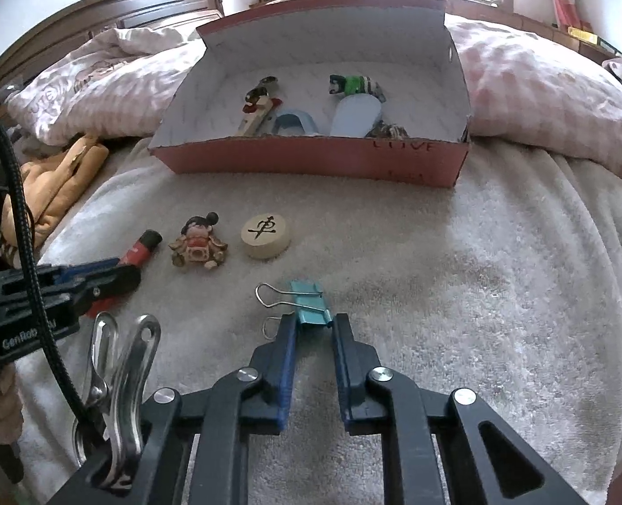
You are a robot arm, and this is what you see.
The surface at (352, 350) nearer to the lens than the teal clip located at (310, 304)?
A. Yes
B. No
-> A
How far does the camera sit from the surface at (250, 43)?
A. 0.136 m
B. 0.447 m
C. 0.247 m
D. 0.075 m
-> C
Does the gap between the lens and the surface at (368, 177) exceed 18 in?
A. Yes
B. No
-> B
